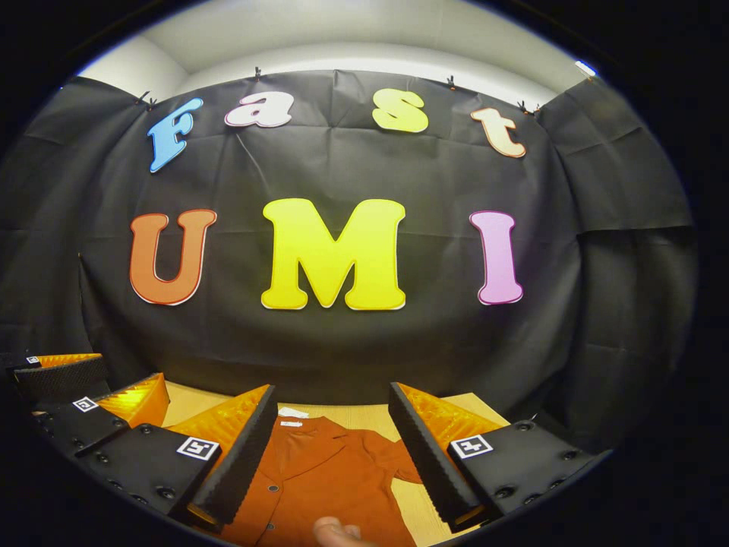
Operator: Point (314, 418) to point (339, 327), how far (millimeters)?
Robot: 315 millimeters
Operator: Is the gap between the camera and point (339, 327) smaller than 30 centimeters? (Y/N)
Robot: N
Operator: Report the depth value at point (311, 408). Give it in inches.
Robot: 24.8 inches
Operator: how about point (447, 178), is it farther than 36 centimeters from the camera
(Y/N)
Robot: Y
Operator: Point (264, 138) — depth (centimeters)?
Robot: 60.7 centimeters
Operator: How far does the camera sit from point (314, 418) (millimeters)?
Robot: 565 millimeters
